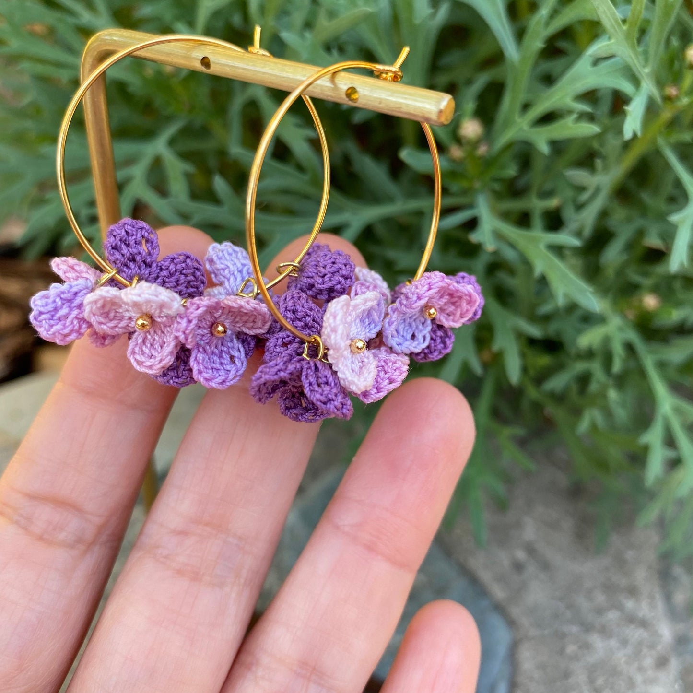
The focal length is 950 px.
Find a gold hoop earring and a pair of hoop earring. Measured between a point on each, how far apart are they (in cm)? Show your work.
Gold hoop earring: at (262, 154), depth ≈ 13.2 cm
Pair of hoop earring: at (244, 308), depth ≈ 14.4 cm
Gap in the image plane ≈ 2.1 cm
Depth gap = 14.4 - 13.2 = 1.2 cm
Total distance = sqrt(gap in the image plane^2 + depth gap^2) = sqrt(2.1^2 + 1.2^2) = 2.4 cm
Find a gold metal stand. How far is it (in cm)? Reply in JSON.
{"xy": [244, 73], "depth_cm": 13.9}
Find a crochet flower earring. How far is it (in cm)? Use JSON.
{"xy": [353, 311], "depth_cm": 14.4}
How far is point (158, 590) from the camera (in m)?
0.166
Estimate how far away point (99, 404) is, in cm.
16.9
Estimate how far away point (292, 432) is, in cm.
17.1
